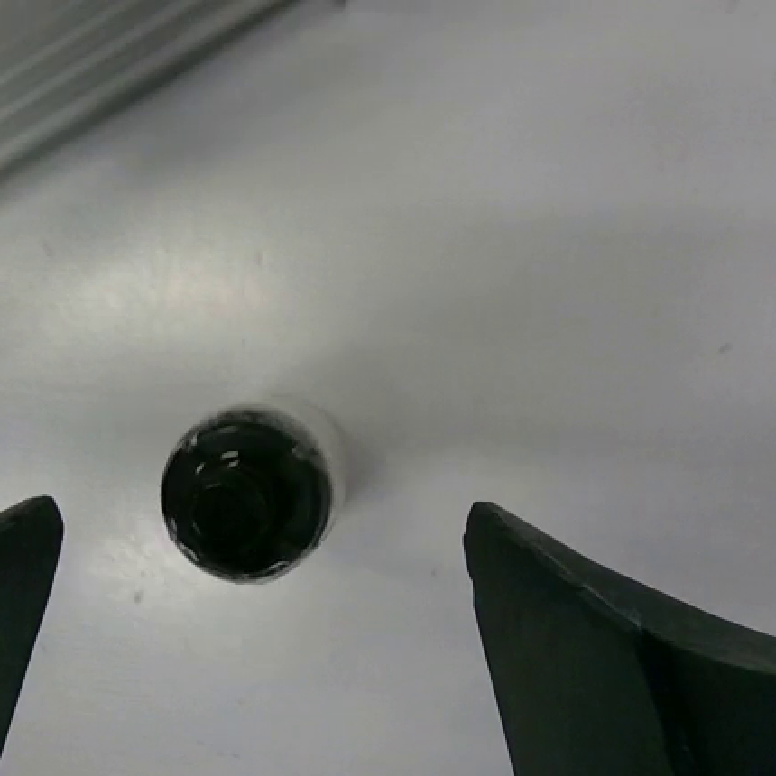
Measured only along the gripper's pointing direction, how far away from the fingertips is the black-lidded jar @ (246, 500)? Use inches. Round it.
1 inch

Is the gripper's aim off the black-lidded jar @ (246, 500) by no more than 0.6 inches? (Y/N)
N

